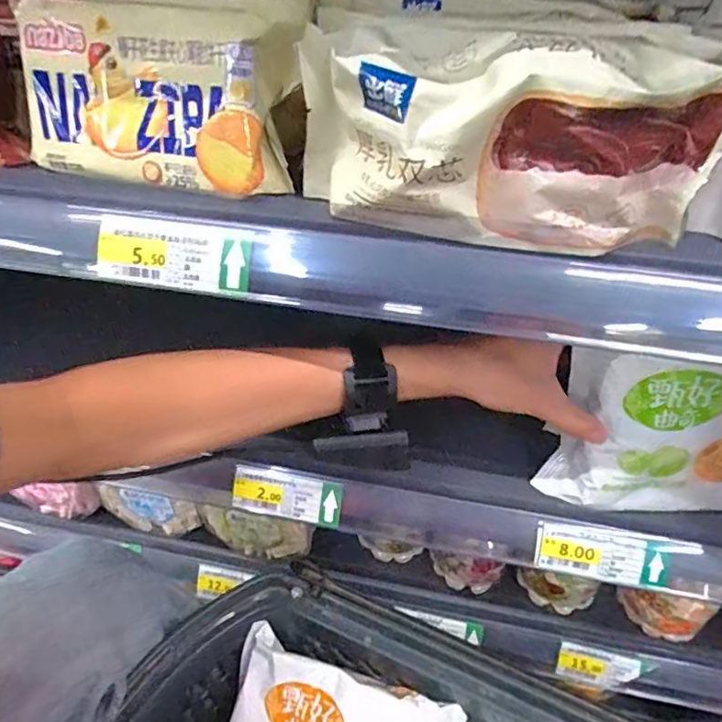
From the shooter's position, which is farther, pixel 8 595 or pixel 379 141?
pixel 8 595

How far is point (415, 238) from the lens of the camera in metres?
0.29

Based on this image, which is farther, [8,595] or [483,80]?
[8,595]

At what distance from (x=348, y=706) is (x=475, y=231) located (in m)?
0.41

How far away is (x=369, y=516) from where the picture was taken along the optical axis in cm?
44.4

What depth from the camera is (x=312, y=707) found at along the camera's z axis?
46.3 centimetres

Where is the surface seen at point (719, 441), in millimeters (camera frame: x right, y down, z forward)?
(261, 59, 391)

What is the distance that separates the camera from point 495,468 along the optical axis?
0.45 metres

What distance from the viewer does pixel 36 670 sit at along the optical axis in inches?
13.62

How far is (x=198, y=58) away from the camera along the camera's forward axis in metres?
0.29

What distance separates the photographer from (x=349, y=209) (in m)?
0.29

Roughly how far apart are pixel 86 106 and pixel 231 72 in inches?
3.86

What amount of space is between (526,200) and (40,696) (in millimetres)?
423

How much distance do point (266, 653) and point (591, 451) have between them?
33.5 cm

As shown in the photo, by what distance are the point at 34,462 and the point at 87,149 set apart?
0.620ft

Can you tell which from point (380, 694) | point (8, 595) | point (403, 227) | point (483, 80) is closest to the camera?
point (483, 80)

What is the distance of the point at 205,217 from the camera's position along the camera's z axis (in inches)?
12.34

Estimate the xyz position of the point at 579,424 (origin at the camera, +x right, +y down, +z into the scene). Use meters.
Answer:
(0.155, 0.045, 0.381)

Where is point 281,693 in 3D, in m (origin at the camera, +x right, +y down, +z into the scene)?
(-0.070, 0.292, 0.470)

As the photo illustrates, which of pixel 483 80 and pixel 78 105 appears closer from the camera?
pixel 483 80

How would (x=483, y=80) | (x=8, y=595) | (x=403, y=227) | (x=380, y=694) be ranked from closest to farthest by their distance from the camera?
(x=483, y=80)
(x=403, y=227)
(x=8, y=595)
(x=380, y=694)

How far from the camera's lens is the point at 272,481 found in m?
0.45

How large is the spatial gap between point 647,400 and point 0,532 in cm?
74.0
